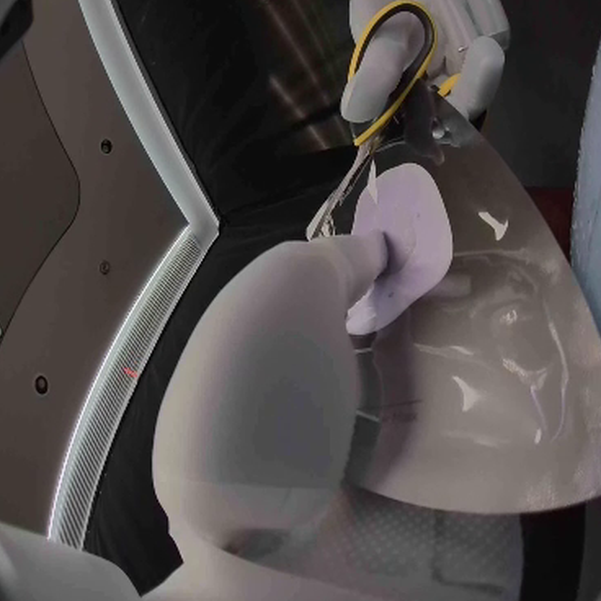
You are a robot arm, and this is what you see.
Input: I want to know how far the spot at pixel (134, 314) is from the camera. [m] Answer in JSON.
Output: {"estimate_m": 1.099}
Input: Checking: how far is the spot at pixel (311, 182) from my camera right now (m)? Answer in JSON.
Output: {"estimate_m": 1.185}
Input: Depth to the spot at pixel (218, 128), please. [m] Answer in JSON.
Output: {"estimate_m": 1.124}
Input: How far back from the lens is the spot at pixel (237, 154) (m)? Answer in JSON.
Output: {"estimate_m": 1.214}
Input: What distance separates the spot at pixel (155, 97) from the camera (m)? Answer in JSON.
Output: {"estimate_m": 1.009}
